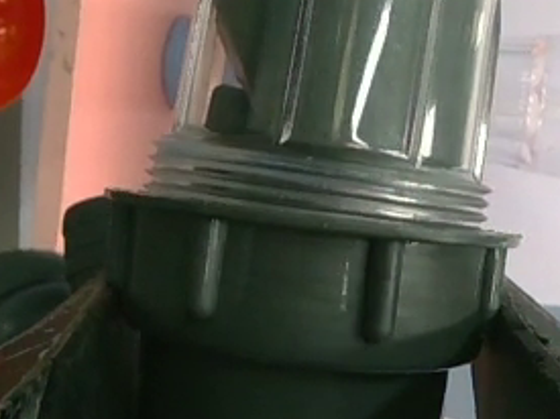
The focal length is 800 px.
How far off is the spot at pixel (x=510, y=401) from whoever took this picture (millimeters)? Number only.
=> 114
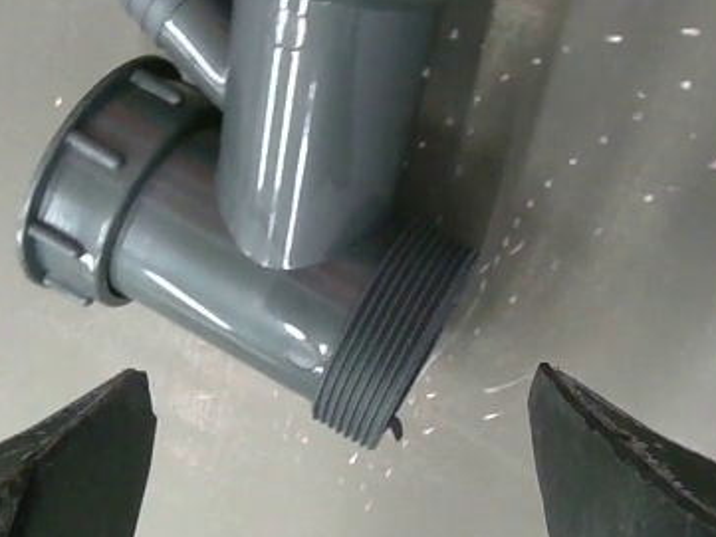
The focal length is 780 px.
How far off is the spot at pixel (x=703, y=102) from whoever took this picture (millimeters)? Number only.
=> 172
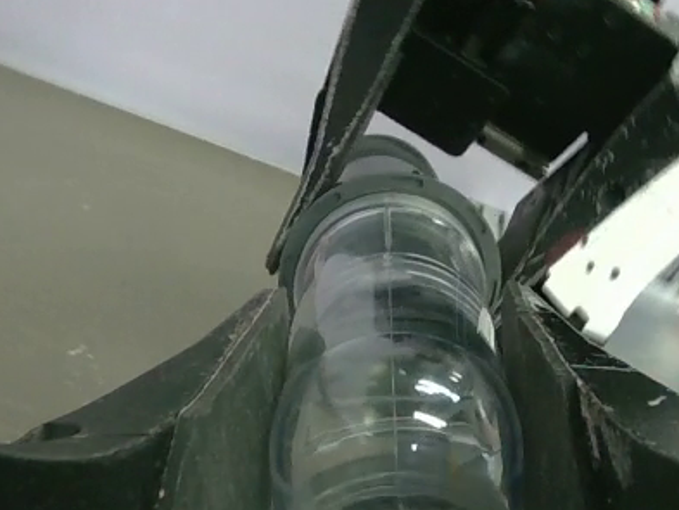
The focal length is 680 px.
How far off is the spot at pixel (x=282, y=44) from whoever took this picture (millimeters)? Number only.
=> 747
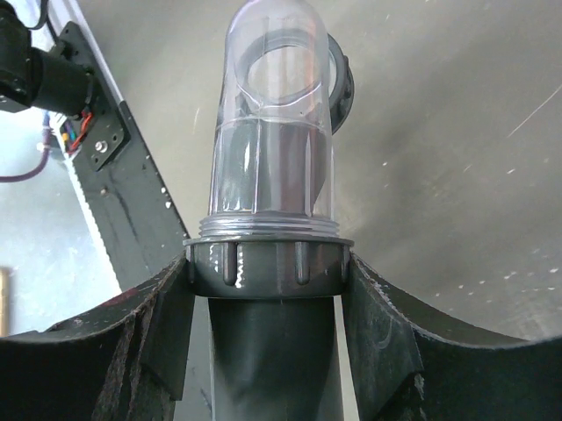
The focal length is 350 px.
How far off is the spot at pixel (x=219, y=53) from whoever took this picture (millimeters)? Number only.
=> 329
